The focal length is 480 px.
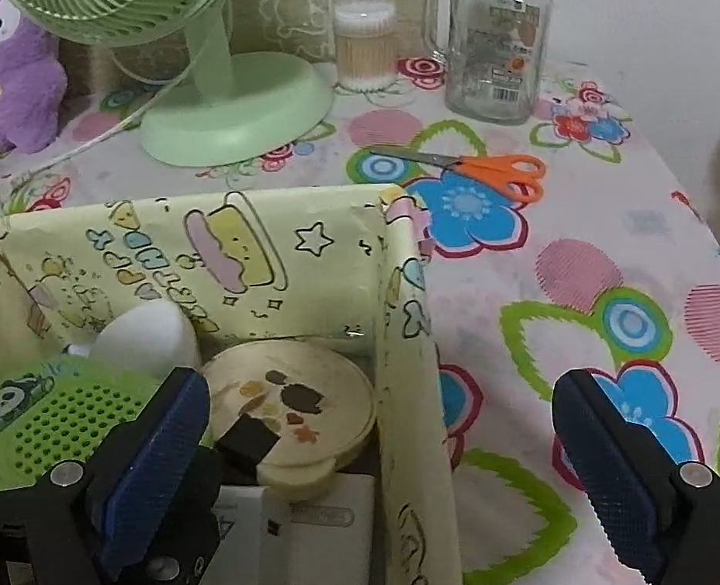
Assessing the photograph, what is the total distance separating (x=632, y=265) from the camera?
256 millimetres

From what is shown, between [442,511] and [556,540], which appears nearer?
[442,511]

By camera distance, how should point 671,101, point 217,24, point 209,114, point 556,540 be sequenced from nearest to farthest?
point 556,540, point 217,24, point 209,114, point 671,101

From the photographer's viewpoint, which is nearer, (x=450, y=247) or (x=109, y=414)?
(x=109, y=414)

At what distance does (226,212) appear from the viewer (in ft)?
0.539

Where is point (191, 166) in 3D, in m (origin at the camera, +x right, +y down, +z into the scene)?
(-0.132, -0.095, 0.345)

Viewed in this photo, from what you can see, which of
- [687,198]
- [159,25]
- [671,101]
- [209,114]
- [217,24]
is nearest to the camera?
[159,25]

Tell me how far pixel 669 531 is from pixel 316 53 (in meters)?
0.499

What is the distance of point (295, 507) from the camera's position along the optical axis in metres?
0.156

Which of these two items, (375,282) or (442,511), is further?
(375,282)

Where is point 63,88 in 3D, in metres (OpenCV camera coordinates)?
(-0.300, -0.194, 0.379)

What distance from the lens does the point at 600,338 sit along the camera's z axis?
0.747ft

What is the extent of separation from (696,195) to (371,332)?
0.678 metres

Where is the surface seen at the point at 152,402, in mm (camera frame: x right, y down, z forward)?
(-47, 25, 99)

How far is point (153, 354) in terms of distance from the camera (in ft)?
0.576

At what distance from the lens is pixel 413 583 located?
89 millimetres

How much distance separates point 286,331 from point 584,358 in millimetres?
147

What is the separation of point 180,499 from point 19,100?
443 millimetres

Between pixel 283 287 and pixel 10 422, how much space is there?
0.384 ft

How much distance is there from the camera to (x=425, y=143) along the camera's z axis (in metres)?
0.343

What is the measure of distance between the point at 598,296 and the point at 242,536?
217 mm

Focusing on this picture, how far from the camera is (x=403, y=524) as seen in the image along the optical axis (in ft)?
0.331

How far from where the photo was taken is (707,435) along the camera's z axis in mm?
185
